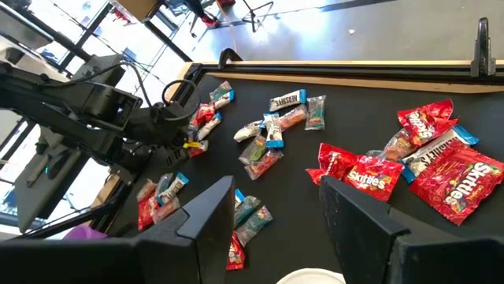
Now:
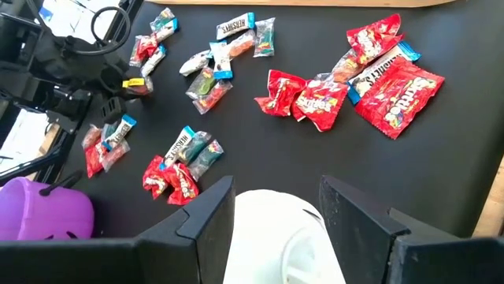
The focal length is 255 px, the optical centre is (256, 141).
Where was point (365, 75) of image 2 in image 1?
[419, 155]
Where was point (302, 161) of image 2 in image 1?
hidden
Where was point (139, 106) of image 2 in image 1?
[193, 166]
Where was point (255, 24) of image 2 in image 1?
[307, 100]
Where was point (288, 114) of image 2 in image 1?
hidden
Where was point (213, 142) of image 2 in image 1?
[262, 208]
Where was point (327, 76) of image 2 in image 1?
[380, 153]
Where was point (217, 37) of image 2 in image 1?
[270, 109]
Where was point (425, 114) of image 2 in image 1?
[492, 203]
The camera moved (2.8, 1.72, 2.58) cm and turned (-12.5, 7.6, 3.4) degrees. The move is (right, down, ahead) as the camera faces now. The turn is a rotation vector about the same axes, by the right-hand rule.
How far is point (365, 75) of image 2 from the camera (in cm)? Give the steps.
Same point in image 1: (419, 155)
Lens distortion: small
Corrected for the turn = (419, 155) rotated by (12.5, -7.6, -3.4) degrees = (376, 92)
Parallax in y = 92 - 75 = 17 px
Pixels from centre = 92 - 141 = -49 px
Depth = (focal length × move down - pixels from centre × move ahead) / parallax = (255 × 1.72 - (-49) × 2.58) / 17 = (438.6 - (-126.42)) / 17 = 565.02 / 17 = 33.2 cm
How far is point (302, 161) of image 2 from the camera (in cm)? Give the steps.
Same point in image 1: hidden, so can't triangulate
Depth ≈ 35.4 cm
